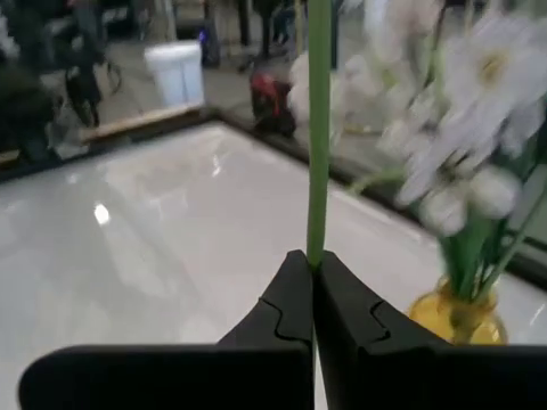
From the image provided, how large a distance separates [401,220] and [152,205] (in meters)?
0.369

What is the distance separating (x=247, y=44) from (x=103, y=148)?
4436 millimetres

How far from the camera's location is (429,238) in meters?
0.454

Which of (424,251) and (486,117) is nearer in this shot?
(486,117)

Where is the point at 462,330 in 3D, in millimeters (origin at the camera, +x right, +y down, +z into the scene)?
(121, 81, 232)

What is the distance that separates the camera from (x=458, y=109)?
169 millimetres

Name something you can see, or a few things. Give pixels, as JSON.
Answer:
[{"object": "green stem", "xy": [317, 136]}]

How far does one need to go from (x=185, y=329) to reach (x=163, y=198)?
0.900 feet

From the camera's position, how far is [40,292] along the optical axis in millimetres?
420

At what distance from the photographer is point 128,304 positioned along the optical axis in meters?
0.396

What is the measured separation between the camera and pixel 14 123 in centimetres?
62.9

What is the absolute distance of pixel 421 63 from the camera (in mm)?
176

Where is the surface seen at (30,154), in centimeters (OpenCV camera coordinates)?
(-44.5, -9.3, 67.0)

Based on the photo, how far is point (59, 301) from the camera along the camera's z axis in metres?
0.406

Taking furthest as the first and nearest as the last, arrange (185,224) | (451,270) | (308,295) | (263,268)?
(185,224) → (263,268) → (451,270) → (308,295)

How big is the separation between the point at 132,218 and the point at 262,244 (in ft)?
0.684

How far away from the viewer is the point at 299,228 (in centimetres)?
49.6

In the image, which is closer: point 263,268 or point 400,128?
point 400,128
